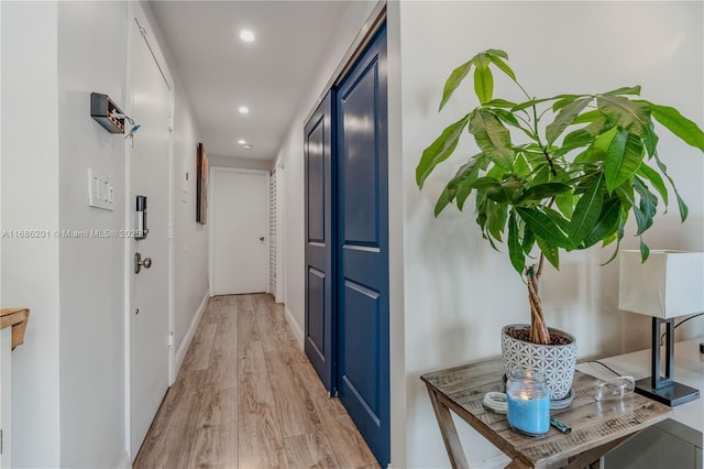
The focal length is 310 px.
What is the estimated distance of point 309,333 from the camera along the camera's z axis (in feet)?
8.52

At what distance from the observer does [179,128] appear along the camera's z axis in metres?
2.64

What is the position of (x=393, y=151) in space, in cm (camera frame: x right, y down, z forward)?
(17, -33, 124)

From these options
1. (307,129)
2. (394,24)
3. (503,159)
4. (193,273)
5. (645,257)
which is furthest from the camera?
(193,273)

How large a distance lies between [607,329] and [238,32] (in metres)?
2.79

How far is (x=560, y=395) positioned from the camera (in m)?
0.92

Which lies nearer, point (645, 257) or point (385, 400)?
point (645, 257)

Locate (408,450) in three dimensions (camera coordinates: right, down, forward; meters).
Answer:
(0.22, 0.83, 1.18)

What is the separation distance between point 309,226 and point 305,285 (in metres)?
0.55

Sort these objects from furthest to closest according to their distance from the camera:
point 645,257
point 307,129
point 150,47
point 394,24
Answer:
1. point 307,129
2. point 150,47
3. point 394,24
4. point 645,257

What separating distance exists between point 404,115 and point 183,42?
1.90m

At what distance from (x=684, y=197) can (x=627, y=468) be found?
1.50 meters

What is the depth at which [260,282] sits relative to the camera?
17.9ft

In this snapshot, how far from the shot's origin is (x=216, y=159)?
5.10m

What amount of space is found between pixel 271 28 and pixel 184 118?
132 cm

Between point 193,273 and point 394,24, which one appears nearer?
point 394,24

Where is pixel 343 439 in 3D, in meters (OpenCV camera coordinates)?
(-0.04, 1.08, 1.63)

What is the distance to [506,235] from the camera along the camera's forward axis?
1.33 metres

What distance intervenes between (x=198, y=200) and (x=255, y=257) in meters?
2.06

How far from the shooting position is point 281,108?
3.26 meters

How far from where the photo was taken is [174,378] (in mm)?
2211

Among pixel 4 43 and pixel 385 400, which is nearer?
pixel 4 43

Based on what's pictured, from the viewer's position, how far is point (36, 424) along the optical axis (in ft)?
2.79
